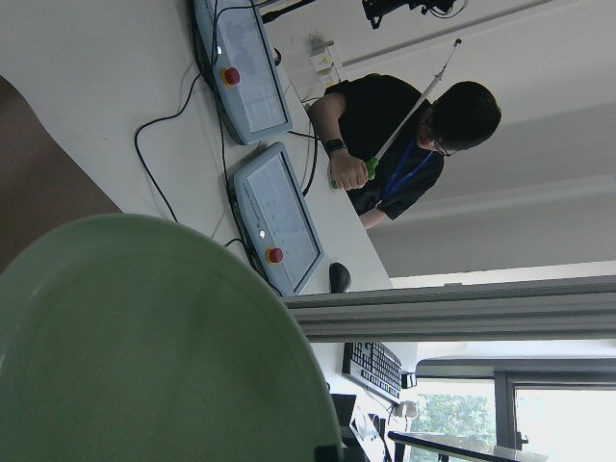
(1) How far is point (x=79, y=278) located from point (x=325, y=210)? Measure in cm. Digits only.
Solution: 104.2
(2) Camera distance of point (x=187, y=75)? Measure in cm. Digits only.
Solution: 78.1
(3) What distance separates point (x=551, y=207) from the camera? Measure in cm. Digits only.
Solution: 236.8
